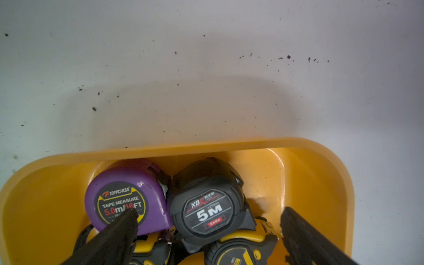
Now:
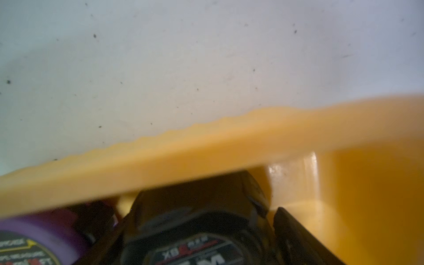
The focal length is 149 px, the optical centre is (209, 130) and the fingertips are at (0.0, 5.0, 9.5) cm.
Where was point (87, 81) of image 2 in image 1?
[165, 105]
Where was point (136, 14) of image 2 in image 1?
[201, 79]
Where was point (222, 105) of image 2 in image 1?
[236, 132]
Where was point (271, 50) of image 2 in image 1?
[264, 110]
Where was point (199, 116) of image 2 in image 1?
[223, 135]
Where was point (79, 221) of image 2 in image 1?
[157, 178]
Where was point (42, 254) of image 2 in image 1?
[137, 199]
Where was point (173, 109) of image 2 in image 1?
[209, 129]
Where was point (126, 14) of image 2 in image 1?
[197, 78]
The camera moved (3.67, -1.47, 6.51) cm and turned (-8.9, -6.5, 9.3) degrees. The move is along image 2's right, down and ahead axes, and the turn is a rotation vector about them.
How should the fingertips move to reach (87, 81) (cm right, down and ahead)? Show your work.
In image 1: (165, 105)
Lens distortion: small
Corrected for the turn = (165, 105) rotated by (8.9, 6.5, -9.3) degrees = (176, 88)
Shift in x = 176 - 87 = 89 px
Pixels from centre = 176 - 209 = -33 px
Depth = (focal length * move right - pixels from centre * move ahead) / shift = (149 * 3.67 - (-33) * 6.51) / 89 = (546.83 - (-214.83)) / 89 = 761.66 / 89 = 8.6 cm
Right of the camera ~ -7.0 cm
Down from the camera ~ -2.6 cm
From the fingertips = (right, down, depth) - fingertips = (-7.0, -2.6, 8.6) - (0.0, 5.0, 9.5) = (-7.0, -7.6, -0.9) cm
Would closing now pinch that exact spot? no
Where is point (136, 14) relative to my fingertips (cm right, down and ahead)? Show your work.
In image 1: (201, 79)
Lens distortion: small
Corrected for the turn = (201, 79) rotated by (8.9, 6.5, -9.3) degrees = (207, 52)
Shift in x = 207 - 136 = 71 px
Pixels from centre = 207 - 209 = -2 px
Depth = (focal length * move right - pixels from centre * move ahead) / shift = (149 * 3.67 - (-2) * 6.51) / 71 = (546.83 - (-13.02)) / 71 = 559.85 / 71 = 7.9 cm
Right of the camera ~ -3.9 cm
Down from the camera ~ -5.8 cm
From the fingertips = (right, down, depth) - fingertips = (-3.9, -5.8, 7.9) - (0.0, 5.0, 9.5) = (-3.9, -10.8, -1.6) cm
Would closing now pinch that exact spot? no
